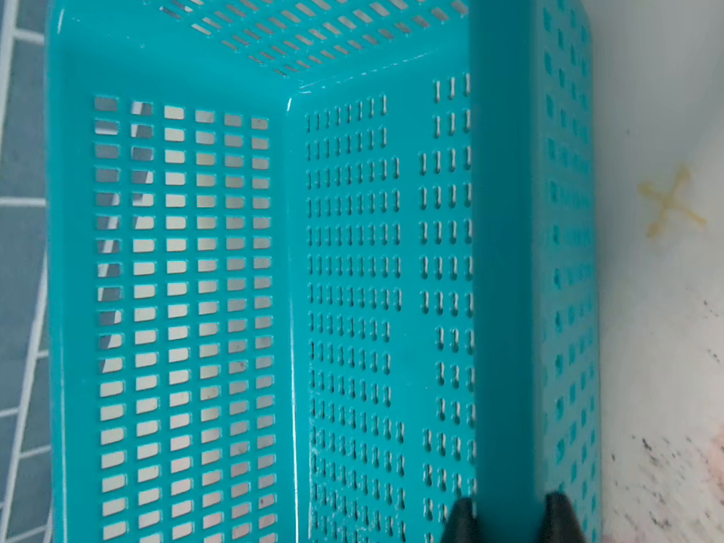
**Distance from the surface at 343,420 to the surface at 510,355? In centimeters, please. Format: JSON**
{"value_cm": 20.4}

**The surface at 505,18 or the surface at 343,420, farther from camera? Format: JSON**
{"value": "surface at 343,420"}

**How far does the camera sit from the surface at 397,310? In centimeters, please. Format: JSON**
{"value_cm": 23.6}

